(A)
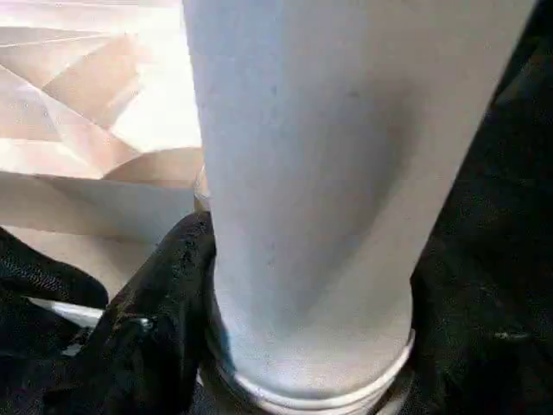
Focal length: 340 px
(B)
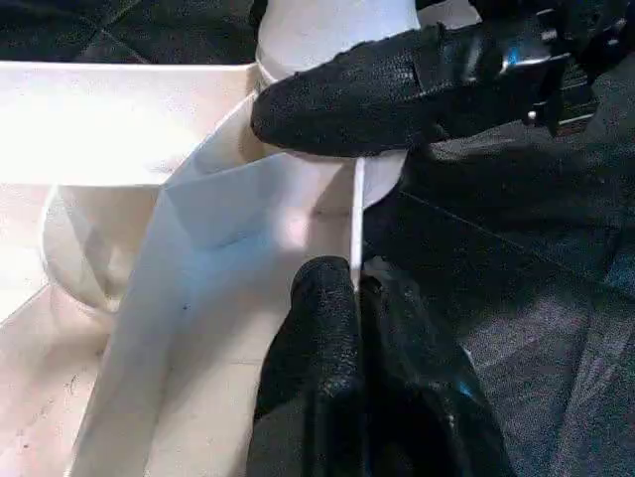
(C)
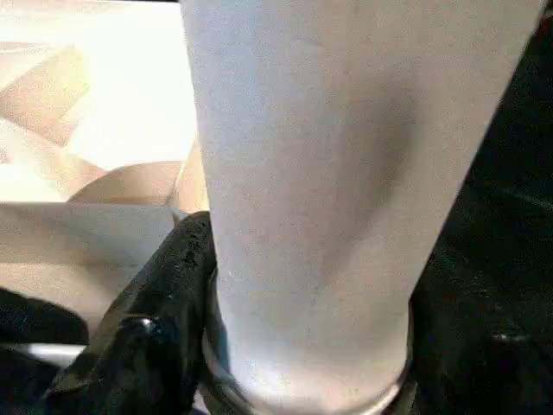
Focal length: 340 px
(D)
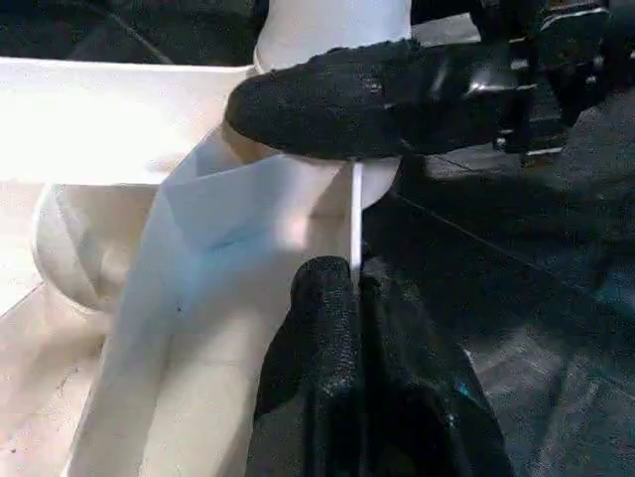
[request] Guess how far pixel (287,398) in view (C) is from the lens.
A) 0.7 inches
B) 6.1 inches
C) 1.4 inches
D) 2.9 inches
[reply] D) 2.9 inches
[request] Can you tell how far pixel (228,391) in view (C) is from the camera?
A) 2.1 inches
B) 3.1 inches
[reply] B) 3.1 inches
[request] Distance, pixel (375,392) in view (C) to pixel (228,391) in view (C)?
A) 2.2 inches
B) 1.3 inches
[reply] B) 1.3 inches
